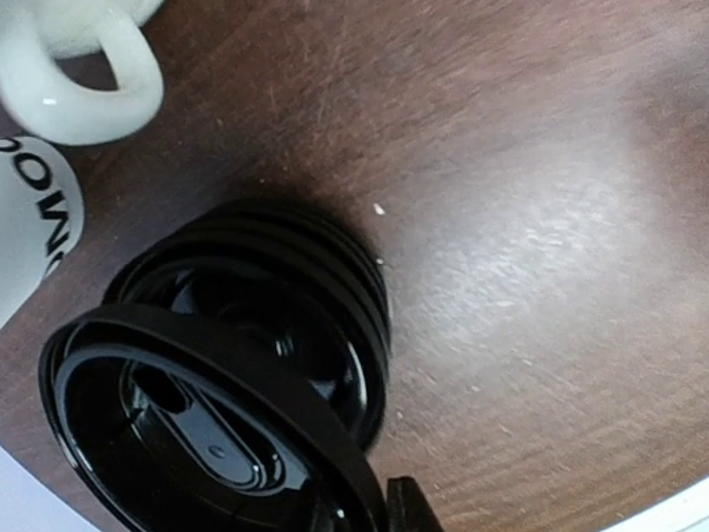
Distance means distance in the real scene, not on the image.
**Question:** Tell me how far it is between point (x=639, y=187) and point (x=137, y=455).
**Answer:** ~197 millimeters

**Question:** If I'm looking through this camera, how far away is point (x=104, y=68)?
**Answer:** ~154 millimeters

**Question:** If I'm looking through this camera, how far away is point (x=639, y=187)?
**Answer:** ~159 millimeters

